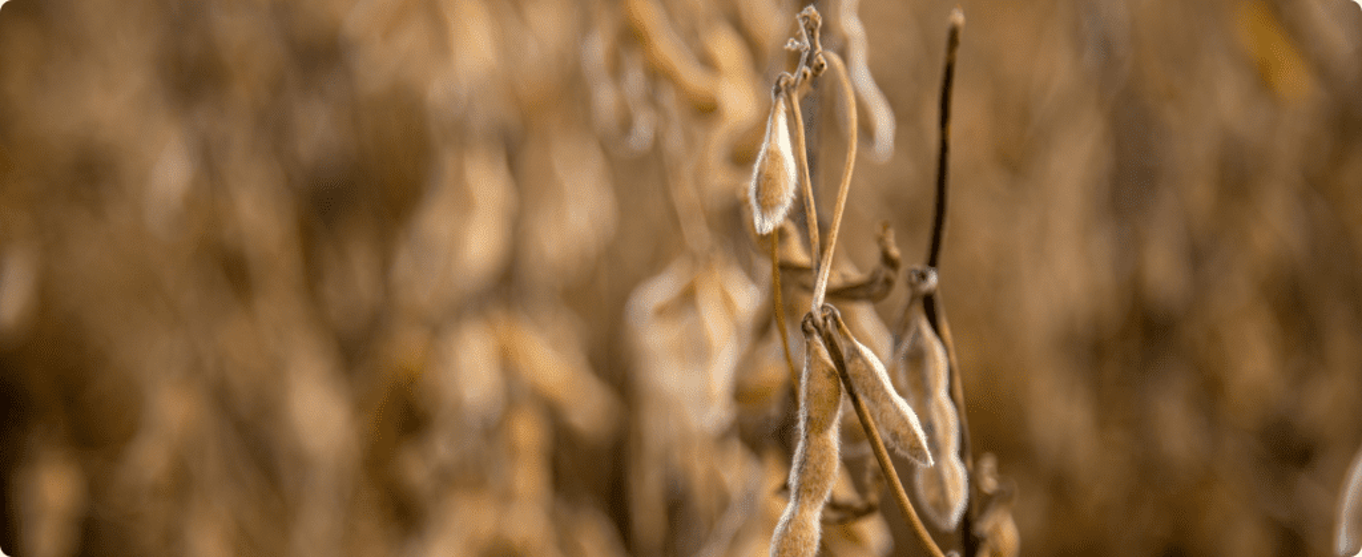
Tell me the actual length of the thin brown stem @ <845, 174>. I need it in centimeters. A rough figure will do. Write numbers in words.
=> five centimetres
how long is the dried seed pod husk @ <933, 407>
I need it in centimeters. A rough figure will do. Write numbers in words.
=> five centimetres
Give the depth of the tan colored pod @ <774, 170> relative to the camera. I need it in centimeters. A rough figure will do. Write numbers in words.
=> sixteen centimetres
